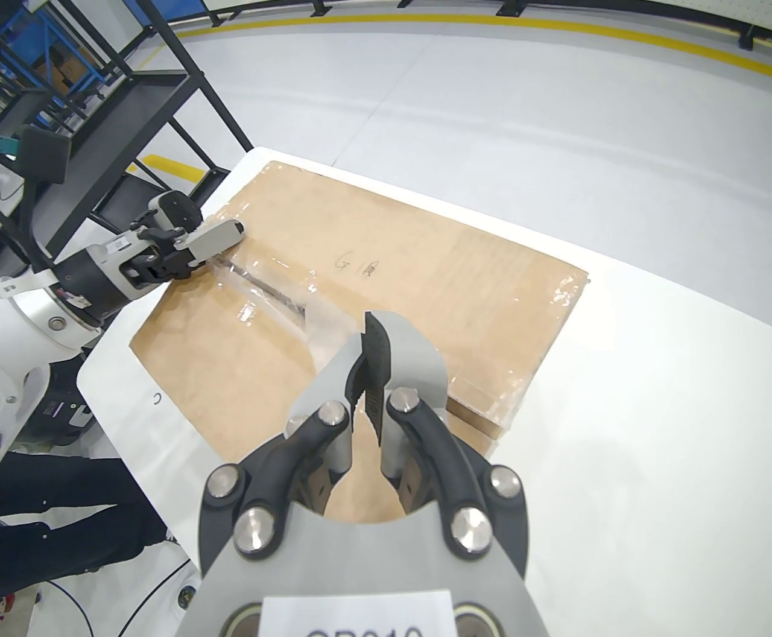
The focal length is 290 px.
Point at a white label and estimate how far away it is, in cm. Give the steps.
Position in the image: (400, 613)
Edge pixels: (261, 613), (453, 613)
Size in pixels = 453 - 261 = 192 px
Physical size: about 3.5 cm
Depth = focal length * physical size / size in pixels = 290 * 3.5 / 192 = 5.3 cm
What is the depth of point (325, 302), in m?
0.202
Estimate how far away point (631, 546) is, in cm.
25.3
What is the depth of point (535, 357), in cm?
15.4
